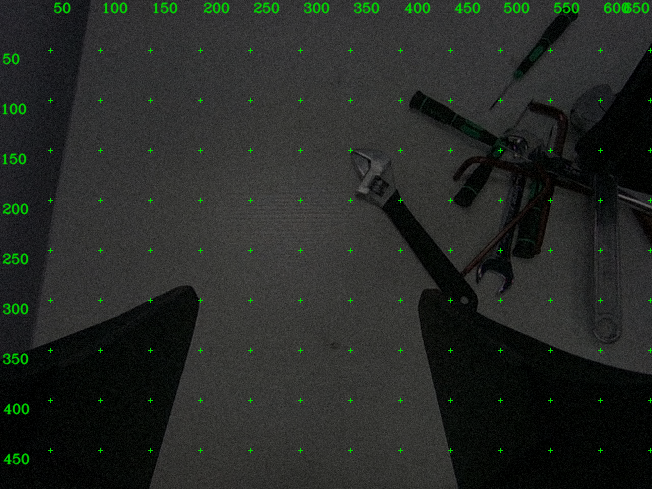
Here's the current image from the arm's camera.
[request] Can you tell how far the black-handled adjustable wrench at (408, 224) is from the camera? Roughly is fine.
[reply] 15 inches
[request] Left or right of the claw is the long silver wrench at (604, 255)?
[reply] Right
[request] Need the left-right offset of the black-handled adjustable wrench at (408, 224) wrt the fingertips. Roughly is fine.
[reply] Right 3 inches
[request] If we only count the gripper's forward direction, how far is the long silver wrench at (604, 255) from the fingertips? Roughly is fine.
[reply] 6 inches
